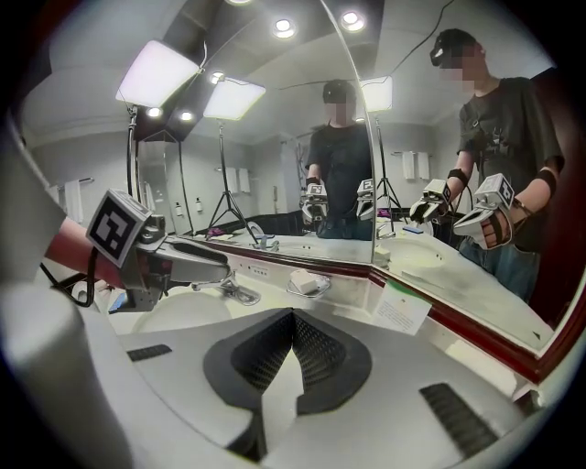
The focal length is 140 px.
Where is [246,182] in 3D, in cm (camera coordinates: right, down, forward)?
(-77.3, -84.6, 201.2)

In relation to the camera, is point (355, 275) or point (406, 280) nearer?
point (406, 280)

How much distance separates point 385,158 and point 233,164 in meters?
2.162

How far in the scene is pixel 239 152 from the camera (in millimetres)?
1844

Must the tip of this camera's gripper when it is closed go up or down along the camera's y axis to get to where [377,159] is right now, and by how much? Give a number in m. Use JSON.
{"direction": "up", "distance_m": 1.061}

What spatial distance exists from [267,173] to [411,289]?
2.263m

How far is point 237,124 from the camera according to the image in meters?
1.468

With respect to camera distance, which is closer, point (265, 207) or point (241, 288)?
point (241, 288)

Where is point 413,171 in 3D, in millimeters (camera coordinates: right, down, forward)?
(1605, -885, 1432)

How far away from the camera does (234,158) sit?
1796mm

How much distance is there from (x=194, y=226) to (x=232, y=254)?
1.272 m

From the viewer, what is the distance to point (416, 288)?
175 millimetres

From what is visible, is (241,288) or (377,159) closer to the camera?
(241,288)

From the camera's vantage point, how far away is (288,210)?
216.3 cm

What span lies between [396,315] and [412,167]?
216.9 cm

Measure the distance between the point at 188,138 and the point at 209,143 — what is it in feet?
0.940

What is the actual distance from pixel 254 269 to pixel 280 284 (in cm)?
12.8

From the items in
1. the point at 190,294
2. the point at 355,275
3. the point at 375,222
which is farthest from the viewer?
the point at 190,294

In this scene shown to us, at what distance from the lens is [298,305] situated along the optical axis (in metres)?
0.377

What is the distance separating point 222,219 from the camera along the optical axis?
174.7cm

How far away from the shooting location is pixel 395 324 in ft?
0.597

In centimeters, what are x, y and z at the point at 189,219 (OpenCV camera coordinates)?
(-124.8, -20.0, 136.4)

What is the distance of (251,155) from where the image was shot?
2034 mm

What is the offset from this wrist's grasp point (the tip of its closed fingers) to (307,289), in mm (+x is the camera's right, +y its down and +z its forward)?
(33, 69, 195)

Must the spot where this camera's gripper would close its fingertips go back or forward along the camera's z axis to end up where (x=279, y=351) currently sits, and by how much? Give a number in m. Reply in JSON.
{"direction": "back", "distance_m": 0.025}

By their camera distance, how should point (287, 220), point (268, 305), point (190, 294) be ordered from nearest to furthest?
point (268, 305), point (190, 294), point (287, 220)

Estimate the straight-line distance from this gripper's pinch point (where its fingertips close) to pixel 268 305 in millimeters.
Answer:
329
